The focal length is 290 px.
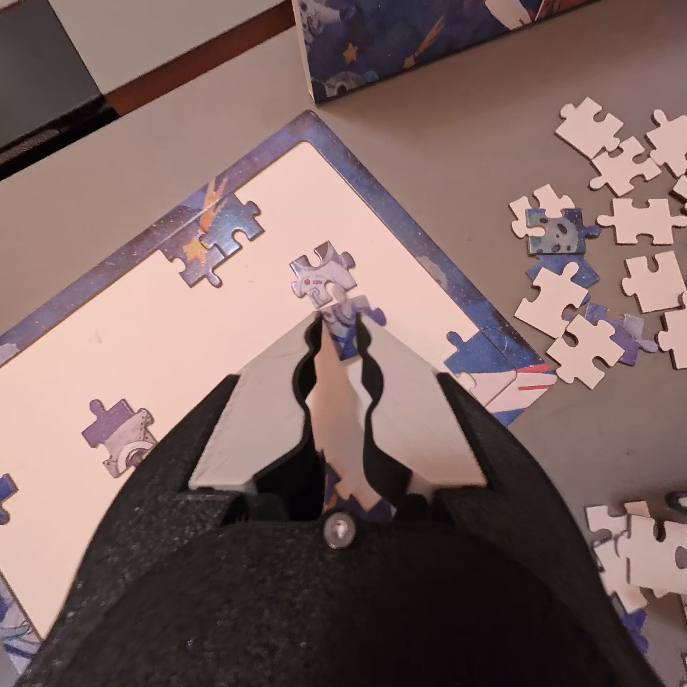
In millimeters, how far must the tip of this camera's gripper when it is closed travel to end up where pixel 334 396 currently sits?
44

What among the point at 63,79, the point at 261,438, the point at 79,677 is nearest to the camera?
the point at 79,677

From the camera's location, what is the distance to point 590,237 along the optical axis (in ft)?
0.543

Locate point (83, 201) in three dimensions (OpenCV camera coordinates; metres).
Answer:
(-0.156, -0.085, 0.173)

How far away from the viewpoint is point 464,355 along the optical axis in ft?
0.520

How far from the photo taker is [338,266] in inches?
6.53

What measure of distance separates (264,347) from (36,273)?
14.1 cm

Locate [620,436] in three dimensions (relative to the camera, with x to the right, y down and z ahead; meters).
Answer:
(0.146, 0.049, 0.151)

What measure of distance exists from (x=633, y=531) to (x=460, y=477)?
0.155m

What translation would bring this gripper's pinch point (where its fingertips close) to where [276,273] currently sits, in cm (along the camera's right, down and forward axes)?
(-3.9, -2.6, 1.4)

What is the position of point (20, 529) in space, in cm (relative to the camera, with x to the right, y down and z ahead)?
(-16.7, 9.6, 14.9)

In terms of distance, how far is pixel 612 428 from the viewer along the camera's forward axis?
0.152 metres

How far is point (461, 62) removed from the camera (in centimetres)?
18.2

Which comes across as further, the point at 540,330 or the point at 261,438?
the point at 540,330

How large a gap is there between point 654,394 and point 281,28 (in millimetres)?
315

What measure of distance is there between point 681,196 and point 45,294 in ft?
1.213

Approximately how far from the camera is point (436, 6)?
157 millimetres

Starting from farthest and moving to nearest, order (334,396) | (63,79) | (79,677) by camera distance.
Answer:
(63,79) > (334,396) > (79,677)

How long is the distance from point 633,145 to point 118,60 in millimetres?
324

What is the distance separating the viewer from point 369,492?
0.491 feet

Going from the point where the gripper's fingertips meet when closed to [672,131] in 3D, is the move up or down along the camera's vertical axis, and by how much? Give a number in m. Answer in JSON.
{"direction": "up", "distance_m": 0.112}

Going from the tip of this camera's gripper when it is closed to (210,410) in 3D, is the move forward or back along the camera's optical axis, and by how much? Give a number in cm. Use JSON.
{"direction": "back", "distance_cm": 7.2}

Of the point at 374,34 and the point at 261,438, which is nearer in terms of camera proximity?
the point at 261,438

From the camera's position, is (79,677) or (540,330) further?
(540,330)

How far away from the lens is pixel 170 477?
2.51 inches

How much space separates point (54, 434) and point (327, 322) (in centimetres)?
15.9

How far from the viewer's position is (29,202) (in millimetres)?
173
